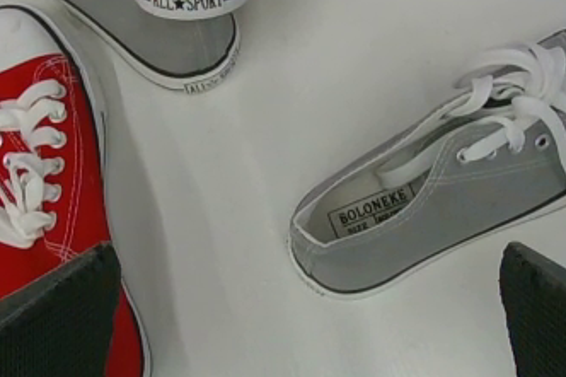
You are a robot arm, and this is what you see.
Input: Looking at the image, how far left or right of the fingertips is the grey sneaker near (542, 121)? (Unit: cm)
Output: 11.7 to the right
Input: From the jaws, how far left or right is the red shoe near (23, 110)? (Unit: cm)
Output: 15.6 to the left
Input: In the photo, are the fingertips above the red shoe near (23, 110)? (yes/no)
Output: No
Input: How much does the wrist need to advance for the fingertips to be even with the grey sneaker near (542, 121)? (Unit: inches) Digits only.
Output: 5.9
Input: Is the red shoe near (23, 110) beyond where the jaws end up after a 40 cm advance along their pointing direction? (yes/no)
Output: No
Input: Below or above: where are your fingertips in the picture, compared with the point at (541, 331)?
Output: Above
